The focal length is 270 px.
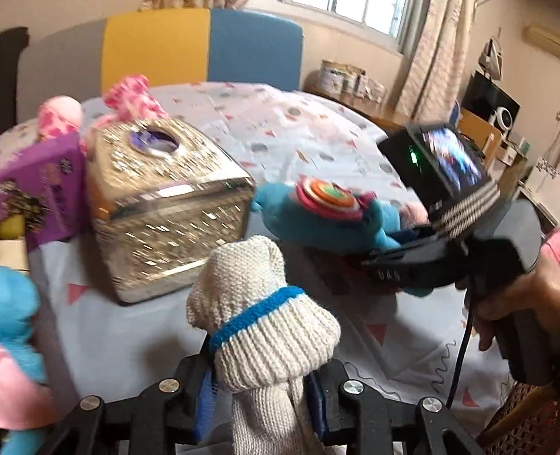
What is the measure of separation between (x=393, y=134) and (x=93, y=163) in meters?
0.215

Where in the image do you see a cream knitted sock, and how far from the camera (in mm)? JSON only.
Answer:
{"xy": [262, 309], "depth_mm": 86}

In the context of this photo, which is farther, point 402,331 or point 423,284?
point 402,331

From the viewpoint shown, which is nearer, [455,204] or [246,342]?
[246,342]

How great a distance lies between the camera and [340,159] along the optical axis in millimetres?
527

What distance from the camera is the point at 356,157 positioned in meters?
0.539

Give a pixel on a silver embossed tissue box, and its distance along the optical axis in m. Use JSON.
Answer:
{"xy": [166, 213], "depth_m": 0.161}

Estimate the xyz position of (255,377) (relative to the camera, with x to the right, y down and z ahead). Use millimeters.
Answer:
(-7, 47, 74)

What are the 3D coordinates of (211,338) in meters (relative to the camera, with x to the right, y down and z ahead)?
(-0.024, 0.039, 0.086)

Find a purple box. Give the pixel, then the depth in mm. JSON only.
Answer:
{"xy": [35, 191], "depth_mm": 180}

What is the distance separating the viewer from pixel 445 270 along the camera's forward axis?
0.457 ft

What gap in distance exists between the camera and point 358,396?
2.59 inches

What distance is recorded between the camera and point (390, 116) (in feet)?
3.798

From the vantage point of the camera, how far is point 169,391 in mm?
64

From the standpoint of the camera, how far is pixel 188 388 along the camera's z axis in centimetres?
6.7

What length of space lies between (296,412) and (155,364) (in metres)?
0.131

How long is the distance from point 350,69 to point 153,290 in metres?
1.531

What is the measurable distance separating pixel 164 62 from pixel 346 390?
1.016m

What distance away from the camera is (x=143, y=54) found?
27.41 inches
